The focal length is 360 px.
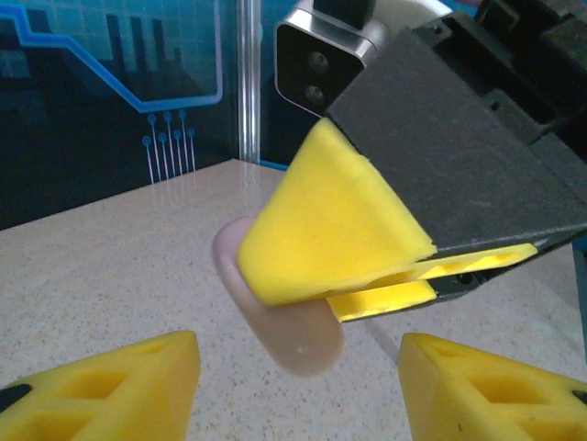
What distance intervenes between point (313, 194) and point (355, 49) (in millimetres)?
85

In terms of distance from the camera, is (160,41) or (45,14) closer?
(45,14)

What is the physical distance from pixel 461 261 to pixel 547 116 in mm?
42

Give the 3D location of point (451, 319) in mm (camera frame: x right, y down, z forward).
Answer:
(167, 105, 376)

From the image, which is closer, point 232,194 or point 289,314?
point 289,314

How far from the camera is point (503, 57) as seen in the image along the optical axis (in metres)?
0.09

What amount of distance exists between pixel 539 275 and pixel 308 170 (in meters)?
0.51

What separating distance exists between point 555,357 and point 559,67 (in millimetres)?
353

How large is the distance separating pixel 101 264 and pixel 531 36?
48.0 centimetres

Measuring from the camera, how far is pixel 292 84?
16.1 cm

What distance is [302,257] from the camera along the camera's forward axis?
0.241 ft

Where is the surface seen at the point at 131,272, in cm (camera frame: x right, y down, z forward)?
(-19.7, 6.4, 43.4)

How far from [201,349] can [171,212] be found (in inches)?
12.58

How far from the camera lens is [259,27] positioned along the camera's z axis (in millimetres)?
793

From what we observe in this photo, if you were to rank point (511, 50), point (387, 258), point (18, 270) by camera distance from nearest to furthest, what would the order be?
point (387, 258)
point (511, 50)
point (18, 270)

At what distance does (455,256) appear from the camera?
66 mm

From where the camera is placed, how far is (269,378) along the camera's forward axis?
30.1cm

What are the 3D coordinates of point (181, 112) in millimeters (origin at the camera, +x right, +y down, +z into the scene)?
(-232, -221, 734)

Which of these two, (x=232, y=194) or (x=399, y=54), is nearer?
(x=399, y=54)

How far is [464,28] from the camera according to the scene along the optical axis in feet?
0.30

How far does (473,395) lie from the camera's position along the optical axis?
6.0 cm

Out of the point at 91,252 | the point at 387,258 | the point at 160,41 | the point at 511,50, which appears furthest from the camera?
the point at 160,41

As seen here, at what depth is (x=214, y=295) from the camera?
399 mm
